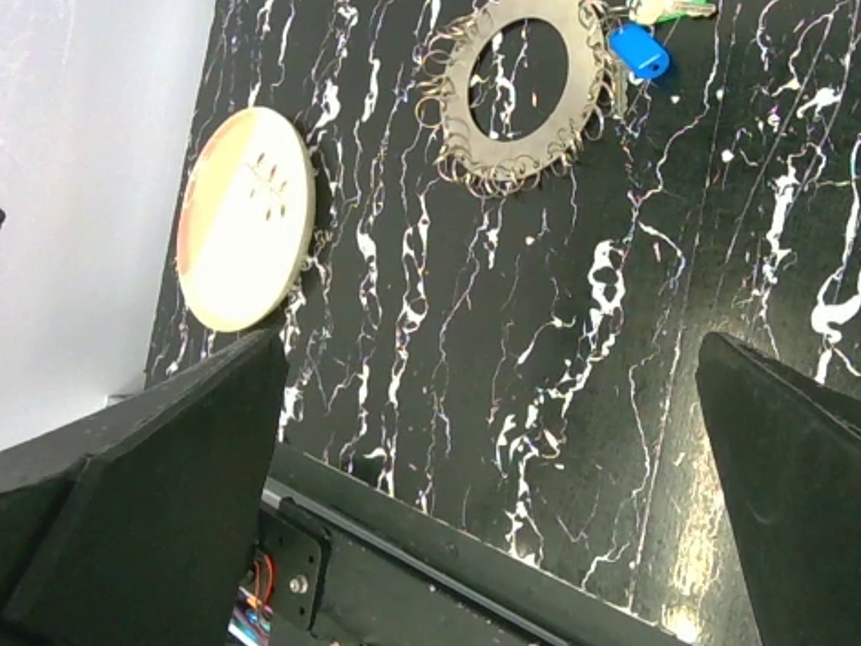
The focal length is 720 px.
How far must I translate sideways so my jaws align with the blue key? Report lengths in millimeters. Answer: 82 to the right
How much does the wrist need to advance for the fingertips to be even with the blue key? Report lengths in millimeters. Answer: 292
